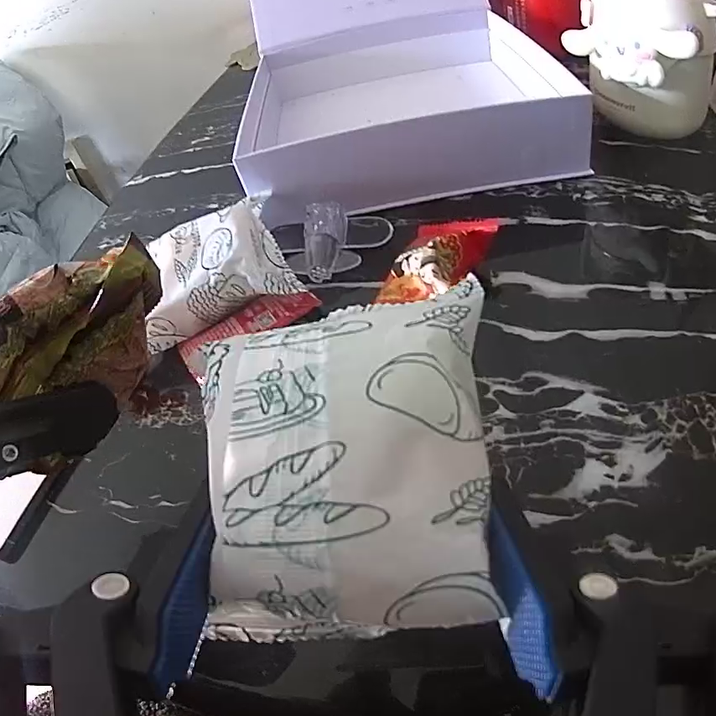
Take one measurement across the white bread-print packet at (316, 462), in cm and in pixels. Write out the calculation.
Physical size ≈ 5.7 cm
Edge pixels: (208, 470), (486, 451)
Size in the image = √((486 - 208)² + (470 - 451)²) = 279 px
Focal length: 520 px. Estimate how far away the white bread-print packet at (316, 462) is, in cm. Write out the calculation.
Distance = focal length · physical size / size in the image = 520 · 5.7 / 279 = 10.6 cm
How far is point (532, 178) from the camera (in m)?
0.304
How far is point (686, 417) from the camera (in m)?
0.187
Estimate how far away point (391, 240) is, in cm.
29.8
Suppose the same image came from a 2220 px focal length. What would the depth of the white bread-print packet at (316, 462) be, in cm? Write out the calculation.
Distance = focal length · physical size / size in the image = 2220 · 5.7 / 279 = 45.4 cm
